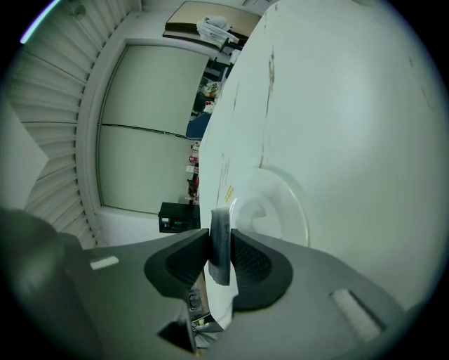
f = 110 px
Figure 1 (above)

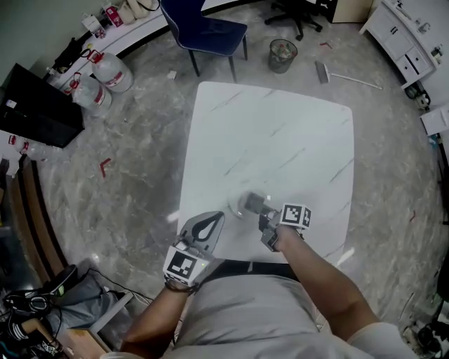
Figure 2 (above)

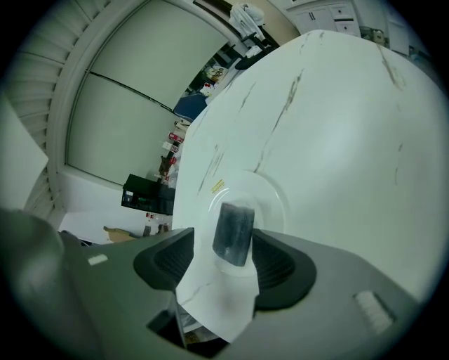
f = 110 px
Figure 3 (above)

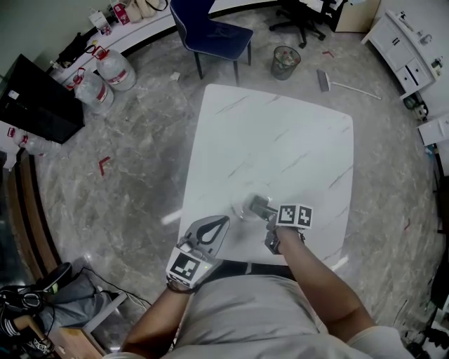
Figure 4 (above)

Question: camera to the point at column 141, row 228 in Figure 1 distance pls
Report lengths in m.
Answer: Measured from the camera, the point at column 141, row 228 in Figure 1 is 2.08 meters away.

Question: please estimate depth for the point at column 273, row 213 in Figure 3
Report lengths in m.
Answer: The distance from the camera to the point at column 273, row 213 in Figure 3 is 0.12 meters.

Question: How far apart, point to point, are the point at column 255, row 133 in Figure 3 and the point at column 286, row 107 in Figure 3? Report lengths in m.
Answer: The 3D distance between the point at column 255, row 133 in Figure 3 and the point at column 286, row 107 in Figure 3 comes to 0.07 meters.

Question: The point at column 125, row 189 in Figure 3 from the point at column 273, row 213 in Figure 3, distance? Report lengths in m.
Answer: distance from the point at column 125, row 189 in Figure 3 to the point at column 273, row 213 in Figure 3 is roughly 1.92 meters

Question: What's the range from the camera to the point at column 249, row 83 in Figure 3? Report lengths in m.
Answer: The camera is separated from the point at column 249, row 83 in Figure 3 by 0.24 meters.

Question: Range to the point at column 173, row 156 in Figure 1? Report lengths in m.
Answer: From the lens, the point at column 173, row 156 in Figure 1 is about 2.04 meters away.

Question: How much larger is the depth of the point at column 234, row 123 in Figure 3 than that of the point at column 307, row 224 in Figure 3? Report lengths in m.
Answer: The additional distance from the camera to the point at column 234, row 123 in Figure 3, beyond the point at column 307, row 224 in Figure 3, is 0.14 meters.

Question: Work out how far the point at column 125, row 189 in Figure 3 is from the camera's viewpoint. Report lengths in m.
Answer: The image puts the point at column 125, row 189 in Figure 3 at a depth of 1.28 meters.

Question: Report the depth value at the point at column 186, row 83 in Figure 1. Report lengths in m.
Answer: The distance from the camera to the point at column 186, row 83 in Figure 1 is 1.58 meters.

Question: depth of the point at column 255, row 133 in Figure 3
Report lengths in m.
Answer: The distance between the lens and the point at column 255, row 133 in Figure 3 is 0.18 meters.

